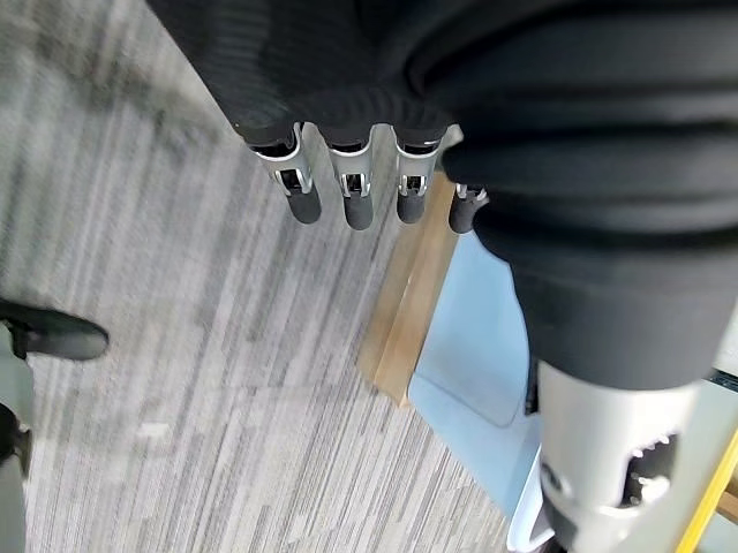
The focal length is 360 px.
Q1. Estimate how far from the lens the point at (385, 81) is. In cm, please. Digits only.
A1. 7.0

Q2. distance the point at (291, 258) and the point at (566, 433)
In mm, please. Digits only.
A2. 585

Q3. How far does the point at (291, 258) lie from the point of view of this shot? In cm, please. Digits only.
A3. 61.9

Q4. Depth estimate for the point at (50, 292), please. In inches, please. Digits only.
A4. 18.3

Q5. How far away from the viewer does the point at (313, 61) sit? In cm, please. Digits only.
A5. 7.0

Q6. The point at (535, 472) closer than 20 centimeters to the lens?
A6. No.

